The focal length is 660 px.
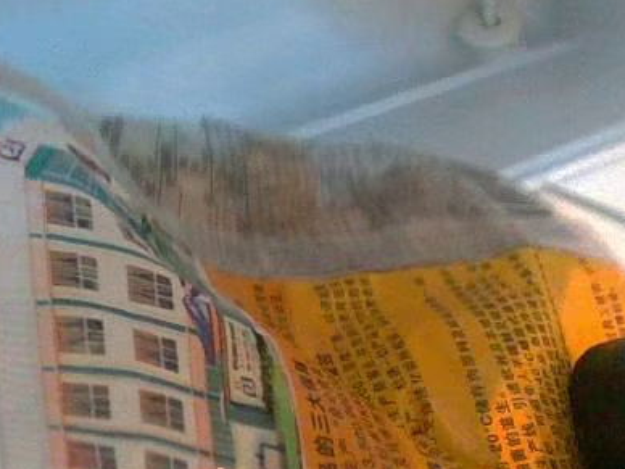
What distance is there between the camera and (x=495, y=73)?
0.335 metres

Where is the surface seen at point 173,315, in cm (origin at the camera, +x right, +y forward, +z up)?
(-1.4, 6.5, -0.8)

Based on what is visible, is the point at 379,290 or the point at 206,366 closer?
the point at 206,366

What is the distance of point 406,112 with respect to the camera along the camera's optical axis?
0.326 m

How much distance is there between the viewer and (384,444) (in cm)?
7.8

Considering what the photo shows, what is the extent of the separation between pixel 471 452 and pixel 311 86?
264 mm

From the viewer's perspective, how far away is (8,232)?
0.200 feet

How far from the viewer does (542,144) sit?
25.2cm

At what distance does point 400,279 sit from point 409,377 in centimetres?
2.1

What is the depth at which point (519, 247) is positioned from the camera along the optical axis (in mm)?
112

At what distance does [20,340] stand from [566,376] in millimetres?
74

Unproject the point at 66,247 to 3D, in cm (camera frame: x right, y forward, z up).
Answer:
(-2.3, 6.2, -0.1)

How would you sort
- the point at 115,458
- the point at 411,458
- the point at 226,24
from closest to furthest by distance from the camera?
the point at 115,458 → the point at 411,458 → the point at 226,24

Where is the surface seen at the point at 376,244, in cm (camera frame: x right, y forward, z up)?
(1.2, 12.4, -0.2)

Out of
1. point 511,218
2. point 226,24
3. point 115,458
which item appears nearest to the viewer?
point 115,458

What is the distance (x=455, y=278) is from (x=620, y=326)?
0.027m

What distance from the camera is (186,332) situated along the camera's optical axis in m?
0.065

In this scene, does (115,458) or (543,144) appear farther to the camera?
(543,144)

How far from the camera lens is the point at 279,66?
1.039ft

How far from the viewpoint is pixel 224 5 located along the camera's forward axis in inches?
11.73

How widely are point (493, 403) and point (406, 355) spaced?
1.4cm

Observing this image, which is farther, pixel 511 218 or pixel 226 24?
pixel 226 24

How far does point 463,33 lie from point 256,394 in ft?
1.020
